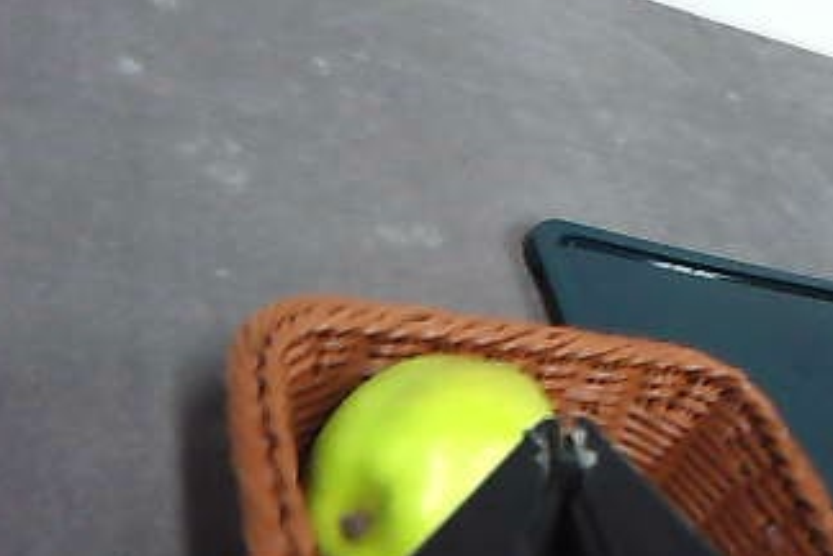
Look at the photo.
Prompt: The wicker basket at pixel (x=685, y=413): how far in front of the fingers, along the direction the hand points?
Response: roughly 25.2 cm

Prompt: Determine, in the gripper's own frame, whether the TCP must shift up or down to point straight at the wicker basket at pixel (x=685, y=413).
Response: down

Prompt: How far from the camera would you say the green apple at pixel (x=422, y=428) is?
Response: roughly 30.2 cm

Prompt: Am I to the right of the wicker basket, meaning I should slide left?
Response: no

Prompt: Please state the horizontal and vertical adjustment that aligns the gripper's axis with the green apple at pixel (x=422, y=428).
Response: left by 3.7 cm, down by 8.4 cm

